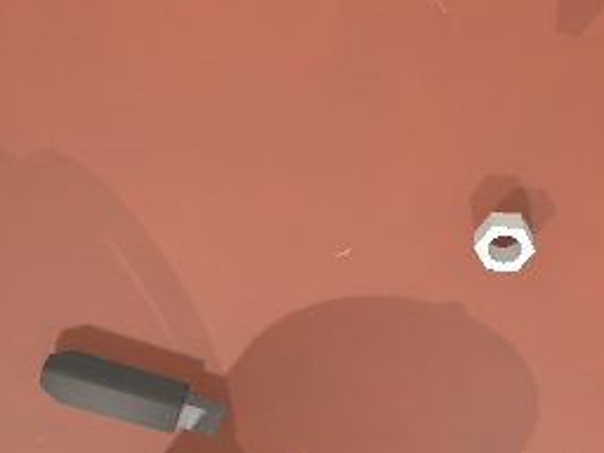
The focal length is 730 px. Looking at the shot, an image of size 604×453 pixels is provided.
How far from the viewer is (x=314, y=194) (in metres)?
0.184

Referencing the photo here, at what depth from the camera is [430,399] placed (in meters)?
0.219

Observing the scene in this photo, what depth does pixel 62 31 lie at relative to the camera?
0.565 ft

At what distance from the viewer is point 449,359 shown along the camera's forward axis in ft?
0.683

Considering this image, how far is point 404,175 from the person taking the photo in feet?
0.577

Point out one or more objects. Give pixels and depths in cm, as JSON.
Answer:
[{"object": "USB stick", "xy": [128, 392], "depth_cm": 22.3}, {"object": "nut", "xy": [510, 253], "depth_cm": 17.9}]

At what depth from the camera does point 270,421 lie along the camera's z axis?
0.237 metres

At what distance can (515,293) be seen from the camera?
19.0 centimetres

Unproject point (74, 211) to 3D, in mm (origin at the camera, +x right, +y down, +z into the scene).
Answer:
(-55, -2, 200)

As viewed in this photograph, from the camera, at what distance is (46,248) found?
209 millimetres
